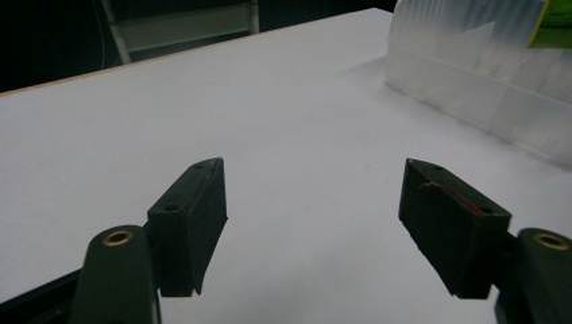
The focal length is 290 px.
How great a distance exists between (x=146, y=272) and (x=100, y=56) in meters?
1.799

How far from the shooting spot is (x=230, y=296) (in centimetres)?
17.0

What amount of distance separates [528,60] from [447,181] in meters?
0.238

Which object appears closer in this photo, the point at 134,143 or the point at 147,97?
the point at 134,143

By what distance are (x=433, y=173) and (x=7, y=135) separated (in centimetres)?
36.9

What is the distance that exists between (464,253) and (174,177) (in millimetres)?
217

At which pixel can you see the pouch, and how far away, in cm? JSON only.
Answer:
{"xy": [556, 23], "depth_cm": 21.1}

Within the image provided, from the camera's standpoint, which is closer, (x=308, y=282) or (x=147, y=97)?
(x=308, y=282)

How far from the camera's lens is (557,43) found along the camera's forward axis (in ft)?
0.708

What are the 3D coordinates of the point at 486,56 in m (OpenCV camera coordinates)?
(0.182, -0.097, 0.265)

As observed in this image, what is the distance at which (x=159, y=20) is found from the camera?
58.40 inches

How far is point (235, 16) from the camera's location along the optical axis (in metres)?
1.666

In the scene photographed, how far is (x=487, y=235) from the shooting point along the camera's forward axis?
6.8 centimetres

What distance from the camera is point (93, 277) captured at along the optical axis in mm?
53

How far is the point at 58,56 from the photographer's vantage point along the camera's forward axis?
4.292ft

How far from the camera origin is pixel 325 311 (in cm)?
16.4

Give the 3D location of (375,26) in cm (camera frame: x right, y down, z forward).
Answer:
(16.2, -24.6, 52.7)

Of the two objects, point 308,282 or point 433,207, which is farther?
point 308,282

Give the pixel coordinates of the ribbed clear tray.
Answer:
(472, 81)
